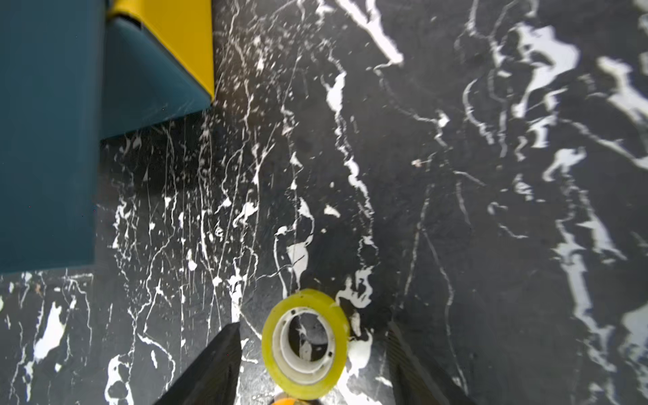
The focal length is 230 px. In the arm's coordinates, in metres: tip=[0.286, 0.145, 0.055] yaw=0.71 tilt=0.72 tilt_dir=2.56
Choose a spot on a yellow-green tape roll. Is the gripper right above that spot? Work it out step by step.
Yellow-green tape roll: at (304, 297)
Spot straight below the gripper: (327, 319)
Error right in the picture ~ -0.013 m
Error up in the picture ~ 0.010 m
Picture right, in the arm's axes = (cos(yaw), sin(yaw)) = (cos(0.71), sin(0.71)) = (0.758, 0.652)
Picture up, in the arm's axes = (-sin(yaw), cos(yaw)) = (-0.652, 0.758)
Move = error right * picture right + error up * picture up = -0.013 * (0.758, 0.652) + 0.010 * (-0.652, 0.758) = (-0.016, -0.001) m
New position = tip + move = (0.286, 0.145) + (-0.016, -0.001) = (0.270, 0.144) m
Distance to move = sqrt((-0.016)**2 + (-0.001)**2) = 0.016 m
Lined up (within 0.02 m)? 0.016 < 0.02, so yes
